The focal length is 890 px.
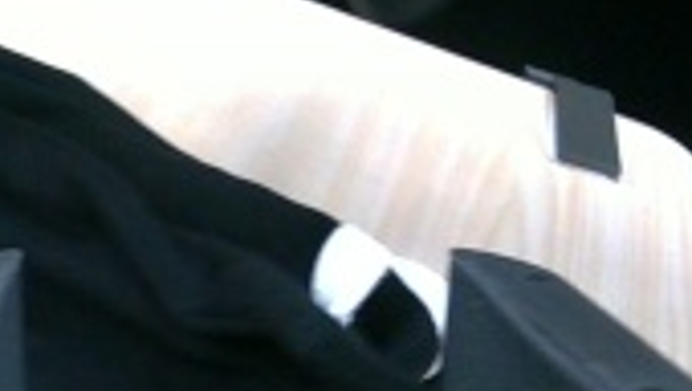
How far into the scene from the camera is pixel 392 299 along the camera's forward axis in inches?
9.52

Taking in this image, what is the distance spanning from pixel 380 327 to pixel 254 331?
0.040 meters

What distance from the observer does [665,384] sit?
7.8 cm

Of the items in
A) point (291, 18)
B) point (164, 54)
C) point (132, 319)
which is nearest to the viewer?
point (132, 319)

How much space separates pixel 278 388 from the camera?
208 mm

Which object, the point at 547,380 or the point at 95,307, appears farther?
the point at 95,307

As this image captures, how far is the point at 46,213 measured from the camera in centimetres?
23.0

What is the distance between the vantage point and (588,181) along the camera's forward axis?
1.067ft

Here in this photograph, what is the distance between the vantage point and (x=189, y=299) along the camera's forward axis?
0.216 m

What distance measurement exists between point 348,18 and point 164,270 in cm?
16.5

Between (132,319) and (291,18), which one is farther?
(291,18)

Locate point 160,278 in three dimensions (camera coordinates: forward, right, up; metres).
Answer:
(0.219, -0.047, -0.021)

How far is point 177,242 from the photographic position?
0.749 ft

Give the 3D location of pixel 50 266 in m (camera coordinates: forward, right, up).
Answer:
(0.222, -0.077, -0.018)

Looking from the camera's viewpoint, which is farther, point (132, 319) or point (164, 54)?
point (164, 54)

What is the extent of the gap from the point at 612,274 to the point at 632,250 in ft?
0.052

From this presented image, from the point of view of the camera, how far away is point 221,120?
11.34 inches

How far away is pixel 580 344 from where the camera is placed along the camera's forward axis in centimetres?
8.5

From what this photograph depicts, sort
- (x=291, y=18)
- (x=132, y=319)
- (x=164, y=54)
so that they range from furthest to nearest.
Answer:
(x=291, y=18) > (x=164, y=54) > (x=132, y=319)

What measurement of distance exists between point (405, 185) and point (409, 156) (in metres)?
0.016

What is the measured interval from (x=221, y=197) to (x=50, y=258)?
5.1 centimetres

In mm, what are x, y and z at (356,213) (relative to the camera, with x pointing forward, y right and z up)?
(277, 2, -6)

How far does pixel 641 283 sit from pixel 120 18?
193 mm
